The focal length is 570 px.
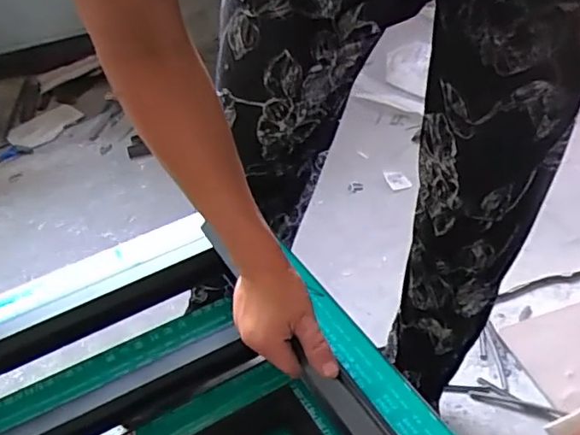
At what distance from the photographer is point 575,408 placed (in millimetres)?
943

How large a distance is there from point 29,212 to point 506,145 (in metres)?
1.075

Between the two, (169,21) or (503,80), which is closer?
(169,21)

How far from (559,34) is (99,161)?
123.1 cm

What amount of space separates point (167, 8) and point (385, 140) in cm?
112.6

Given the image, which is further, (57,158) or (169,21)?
(57,158)

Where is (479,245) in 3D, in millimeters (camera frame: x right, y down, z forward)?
(215, 34, 671)

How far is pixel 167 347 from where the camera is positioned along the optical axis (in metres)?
0.648

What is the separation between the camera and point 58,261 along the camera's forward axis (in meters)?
1.201

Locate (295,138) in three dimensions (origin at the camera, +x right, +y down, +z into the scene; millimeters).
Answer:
(5, -94, 689)

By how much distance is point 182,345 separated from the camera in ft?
2.149

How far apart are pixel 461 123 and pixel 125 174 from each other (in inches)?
41.28

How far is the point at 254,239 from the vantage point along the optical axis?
0.513 metres

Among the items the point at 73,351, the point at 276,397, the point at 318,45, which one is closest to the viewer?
the point at 318,45

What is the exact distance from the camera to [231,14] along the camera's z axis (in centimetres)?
60.8

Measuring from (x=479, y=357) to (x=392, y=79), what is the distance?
0.981 m

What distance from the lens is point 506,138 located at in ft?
2.292

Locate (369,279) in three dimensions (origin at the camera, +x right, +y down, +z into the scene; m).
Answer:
(0.164, 0.130, 1.203)

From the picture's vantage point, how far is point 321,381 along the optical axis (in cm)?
50.7

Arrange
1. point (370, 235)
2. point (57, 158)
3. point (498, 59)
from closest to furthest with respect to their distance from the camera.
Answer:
point (498, 59) → point (370, 235) → point (57, 158)

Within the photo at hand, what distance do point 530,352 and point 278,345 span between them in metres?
0.664

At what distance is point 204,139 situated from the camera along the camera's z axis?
0.490 metres

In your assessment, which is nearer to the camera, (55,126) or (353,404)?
(353,404)
